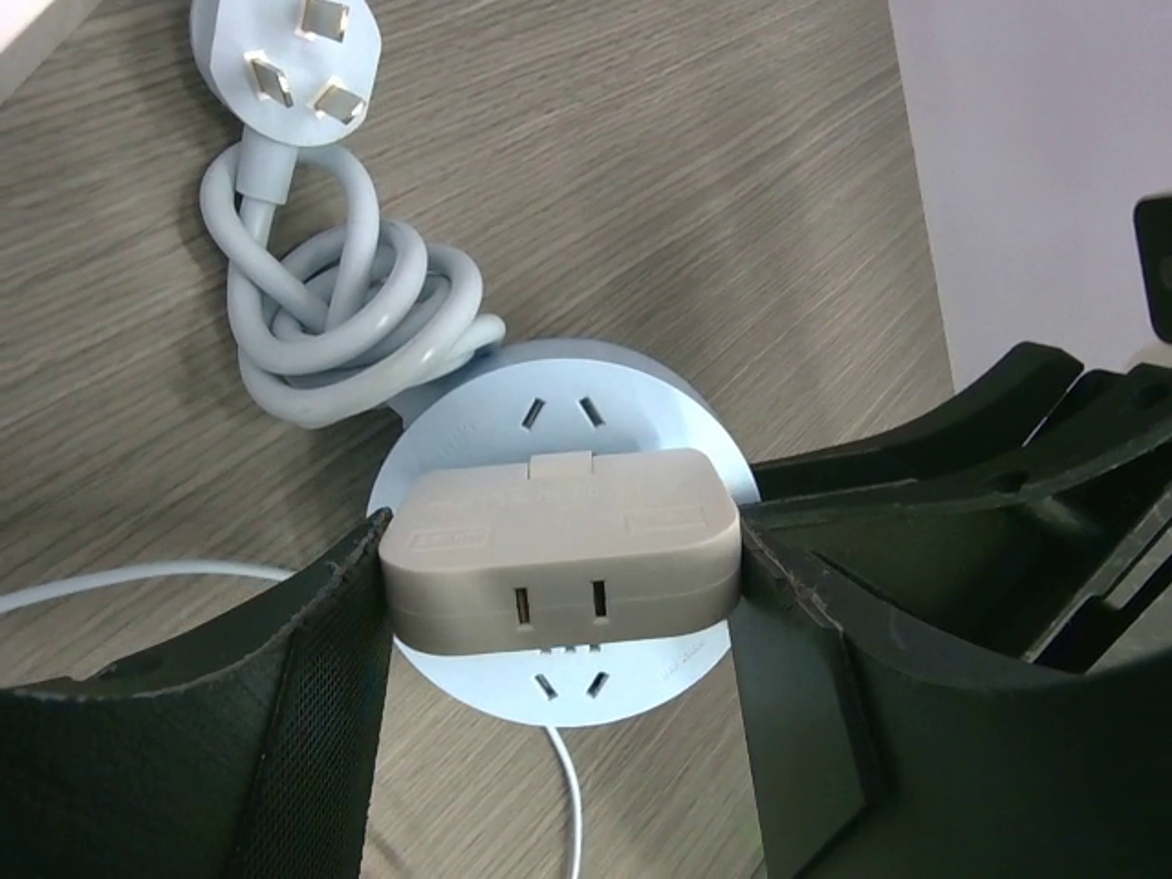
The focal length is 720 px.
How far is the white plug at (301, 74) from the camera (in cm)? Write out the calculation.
Physical size ≈ 3.4 cm
Edges: (202, 74), (374, 74)
Size in the image = 374 - 202 = 172 px
Distance = focal length × physical size / size in the image = 720 × 3.4 / 172 = 14.2 cm
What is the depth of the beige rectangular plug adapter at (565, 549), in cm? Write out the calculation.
Physical size ≈ 6.0 cm
Edges: (382, 564), (738, 536)
Size in the image = √((738 - 382)² + (564 - 536)²) = 357 px
Distance = focal length × physical size / size in the image = 720 × 6.0 / 357 = 12.1 cm
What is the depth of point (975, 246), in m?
0.422
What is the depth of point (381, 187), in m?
0.192
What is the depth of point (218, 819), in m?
0.067
